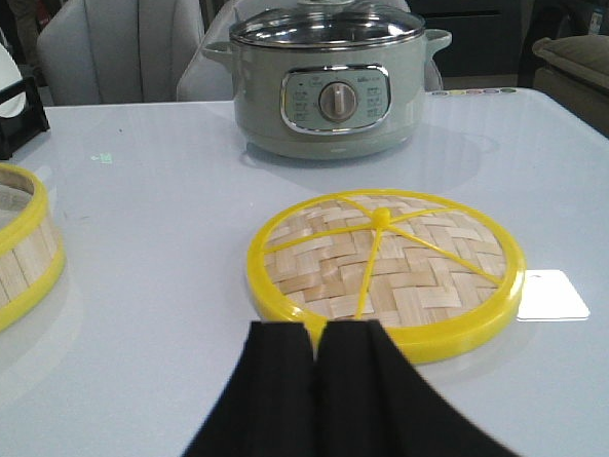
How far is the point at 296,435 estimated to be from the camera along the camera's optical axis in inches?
3.09

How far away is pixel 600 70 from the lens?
1.338 meters

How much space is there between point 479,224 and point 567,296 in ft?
0.290

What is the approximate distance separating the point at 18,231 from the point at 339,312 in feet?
0.801

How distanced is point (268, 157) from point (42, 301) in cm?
31.9

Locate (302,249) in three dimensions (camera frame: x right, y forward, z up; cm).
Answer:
(-0.2, 40.2, -1.6)

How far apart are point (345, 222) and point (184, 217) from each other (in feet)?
0.605

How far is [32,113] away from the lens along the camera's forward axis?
2.403 feet

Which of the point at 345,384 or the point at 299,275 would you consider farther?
the point at 299,275

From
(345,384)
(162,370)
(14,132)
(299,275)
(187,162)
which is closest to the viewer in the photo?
(345,384)

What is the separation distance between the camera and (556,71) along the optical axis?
5.050ft

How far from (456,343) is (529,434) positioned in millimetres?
65

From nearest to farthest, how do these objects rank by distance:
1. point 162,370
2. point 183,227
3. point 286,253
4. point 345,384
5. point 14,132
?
point 345,384
point 162,370
point 286,253
point 183,227
point 14,132

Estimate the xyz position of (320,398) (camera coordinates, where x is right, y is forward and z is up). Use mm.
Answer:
(3, 91, -30)

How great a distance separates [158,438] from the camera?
0.295 m

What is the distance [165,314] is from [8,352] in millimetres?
107

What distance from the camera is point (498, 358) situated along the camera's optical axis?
0.335 m

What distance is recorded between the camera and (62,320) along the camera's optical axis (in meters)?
0.386

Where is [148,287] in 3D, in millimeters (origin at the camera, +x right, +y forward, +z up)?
(-128, 417, -48)

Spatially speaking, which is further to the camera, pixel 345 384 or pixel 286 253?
pixel 286 253

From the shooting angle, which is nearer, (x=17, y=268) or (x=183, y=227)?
(x=17, y=268)

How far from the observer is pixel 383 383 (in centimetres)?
8.8

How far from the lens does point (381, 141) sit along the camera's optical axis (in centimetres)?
58.6
